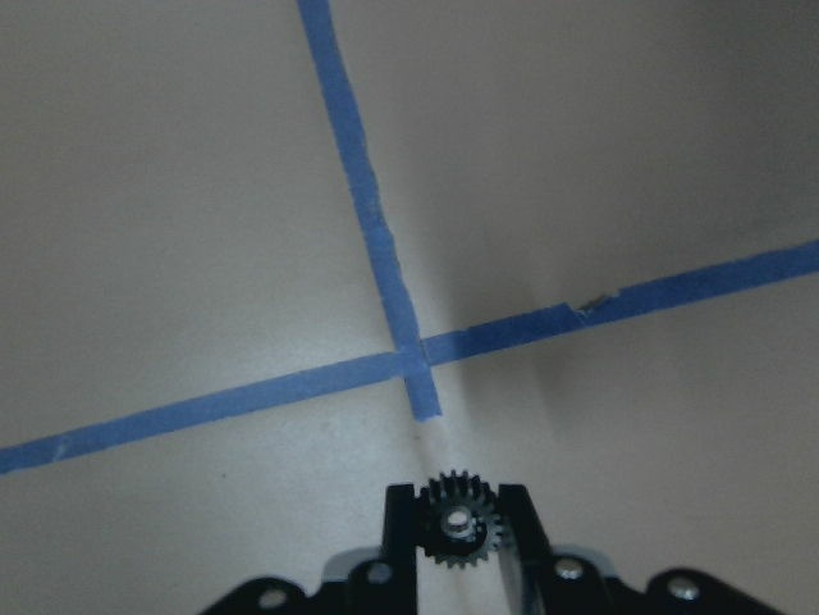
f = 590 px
Under 2 centimeters from my fingertips to the small black gear? Return a boolean.
Answer: true
